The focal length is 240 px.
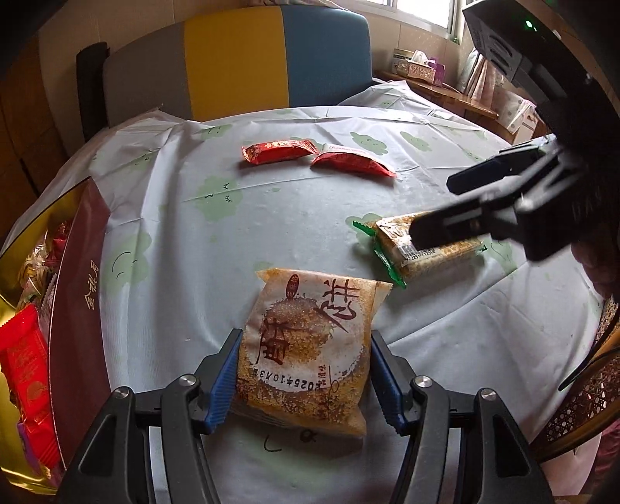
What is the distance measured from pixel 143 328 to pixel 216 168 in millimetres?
178

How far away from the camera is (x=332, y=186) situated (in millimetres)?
210

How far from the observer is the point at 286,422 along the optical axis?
3.35 inches

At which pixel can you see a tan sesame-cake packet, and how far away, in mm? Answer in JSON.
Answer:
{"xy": [310, 349], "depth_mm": 97}

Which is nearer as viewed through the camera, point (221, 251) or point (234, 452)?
point (234, 452)

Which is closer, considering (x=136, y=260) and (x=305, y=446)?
(x=305, y=446)

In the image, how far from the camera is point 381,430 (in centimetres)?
9.3

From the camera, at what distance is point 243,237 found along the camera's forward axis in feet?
0.55

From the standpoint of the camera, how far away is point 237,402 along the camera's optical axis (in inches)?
3.56

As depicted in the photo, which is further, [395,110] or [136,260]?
[395,110]

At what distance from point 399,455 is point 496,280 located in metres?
0.15

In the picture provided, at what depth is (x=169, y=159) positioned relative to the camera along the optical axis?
247mm

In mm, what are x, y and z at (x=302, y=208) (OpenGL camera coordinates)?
(-2, 50, -188)

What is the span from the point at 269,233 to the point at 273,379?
0.11m

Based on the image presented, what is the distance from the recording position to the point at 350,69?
2.243 ft

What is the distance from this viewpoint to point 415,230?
0.358 ft

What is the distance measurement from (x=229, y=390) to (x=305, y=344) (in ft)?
0.12

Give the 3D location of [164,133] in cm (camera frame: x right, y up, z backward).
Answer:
(-24.5, 24.0, -31.4)
